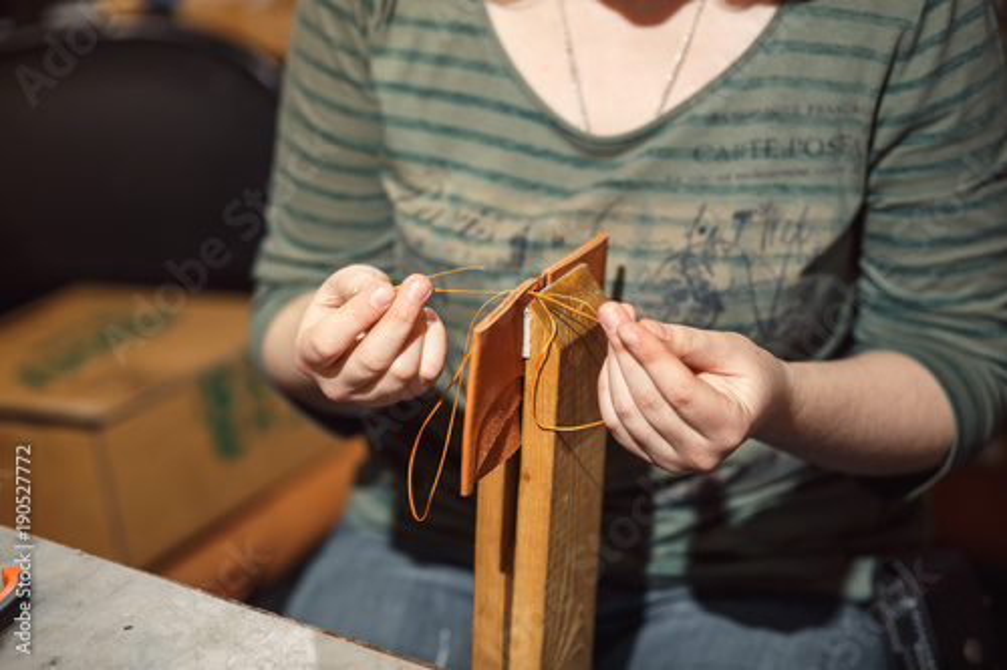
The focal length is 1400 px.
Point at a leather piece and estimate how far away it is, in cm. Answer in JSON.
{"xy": [508, 369], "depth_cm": 78.5}
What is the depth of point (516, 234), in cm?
100.3
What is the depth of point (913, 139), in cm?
96.9
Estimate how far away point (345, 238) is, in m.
1.142
